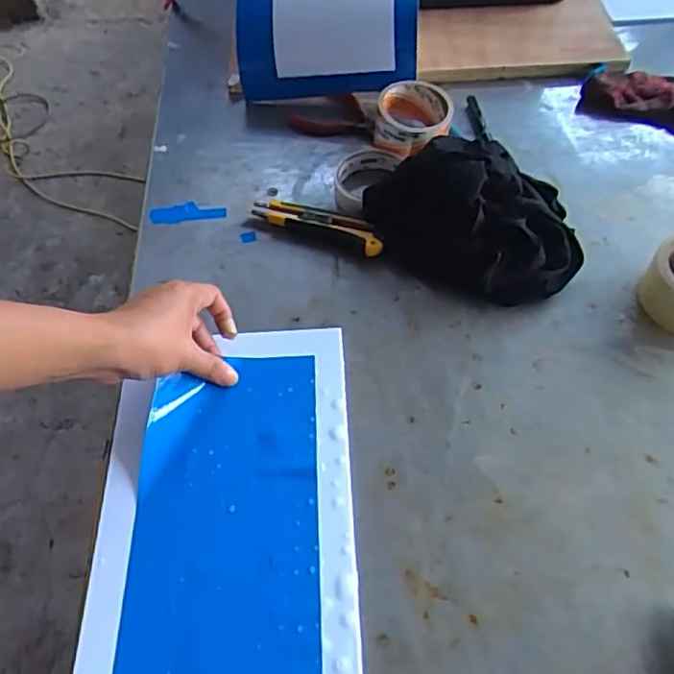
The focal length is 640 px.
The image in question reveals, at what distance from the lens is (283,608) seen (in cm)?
46.7

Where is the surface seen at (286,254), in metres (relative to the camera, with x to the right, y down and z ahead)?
(-0.053, -0.086, 0.674)

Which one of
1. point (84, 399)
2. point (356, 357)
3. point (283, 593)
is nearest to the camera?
point (283, 593)

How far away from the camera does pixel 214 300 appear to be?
1.892 ft

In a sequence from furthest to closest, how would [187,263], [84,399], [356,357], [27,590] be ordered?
1. [84,399]
2. [27,590]
3. [187,263]
4. [356,357]

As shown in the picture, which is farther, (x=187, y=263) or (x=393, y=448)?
(x=187, y=263)

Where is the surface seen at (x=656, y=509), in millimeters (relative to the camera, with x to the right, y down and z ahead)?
(251, 135, 505)

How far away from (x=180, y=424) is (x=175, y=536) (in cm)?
9.4

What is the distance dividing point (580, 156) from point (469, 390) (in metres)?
0.357

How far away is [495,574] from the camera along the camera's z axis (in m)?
0.481

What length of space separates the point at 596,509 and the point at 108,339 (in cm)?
39.5

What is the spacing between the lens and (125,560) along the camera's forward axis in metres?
0.500

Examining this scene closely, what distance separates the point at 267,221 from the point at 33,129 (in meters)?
1.648

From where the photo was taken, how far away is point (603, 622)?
45.7 cm

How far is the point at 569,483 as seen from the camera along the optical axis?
518 millimetres

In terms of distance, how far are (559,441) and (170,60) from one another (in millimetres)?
751

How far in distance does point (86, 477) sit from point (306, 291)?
901 millimetres

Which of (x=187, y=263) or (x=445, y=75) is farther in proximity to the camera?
(x=445, y=75)

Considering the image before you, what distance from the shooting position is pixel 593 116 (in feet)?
2.602

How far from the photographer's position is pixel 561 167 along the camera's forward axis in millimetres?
750

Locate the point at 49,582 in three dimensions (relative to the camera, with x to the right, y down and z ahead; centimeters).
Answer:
(-53.9, 46.0, 120.7)

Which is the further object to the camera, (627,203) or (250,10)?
(250,10)

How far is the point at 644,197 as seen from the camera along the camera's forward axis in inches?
27.98
